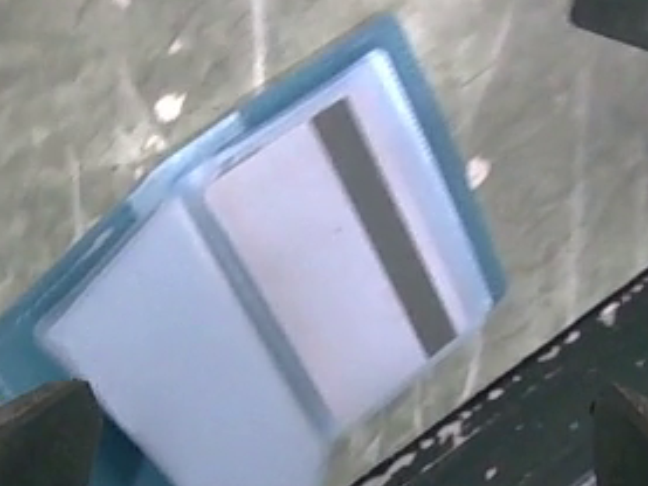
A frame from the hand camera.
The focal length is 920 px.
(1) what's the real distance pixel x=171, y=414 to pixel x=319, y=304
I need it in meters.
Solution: approximately 0.061 m
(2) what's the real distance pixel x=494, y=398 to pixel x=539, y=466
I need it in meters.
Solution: approximately 0.039 m
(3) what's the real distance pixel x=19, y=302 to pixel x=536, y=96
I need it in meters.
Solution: approximately 0.179 m
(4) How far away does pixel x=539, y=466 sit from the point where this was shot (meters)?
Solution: approximately 0.336 m
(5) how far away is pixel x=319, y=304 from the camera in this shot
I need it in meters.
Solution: approximately 0.263 m
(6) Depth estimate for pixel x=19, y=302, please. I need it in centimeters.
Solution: approximately 21.9 cm
